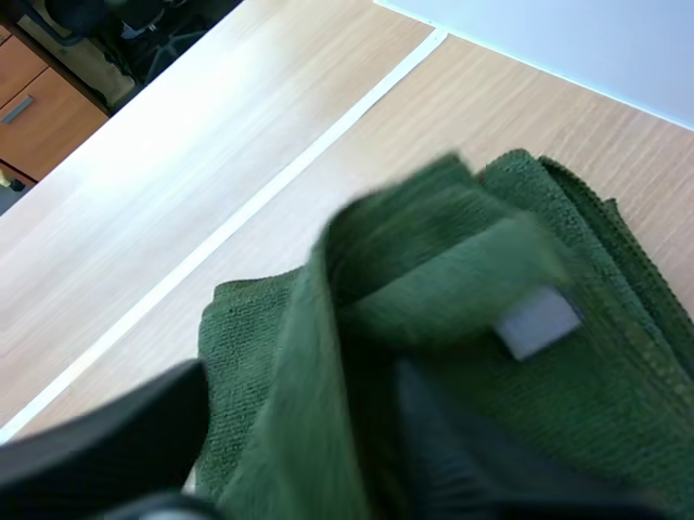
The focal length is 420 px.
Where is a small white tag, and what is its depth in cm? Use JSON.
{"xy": [537, 321], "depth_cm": 13.1}
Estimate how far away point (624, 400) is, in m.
0.127
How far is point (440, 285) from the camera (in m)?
0.131
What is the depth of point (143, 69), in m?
1.797
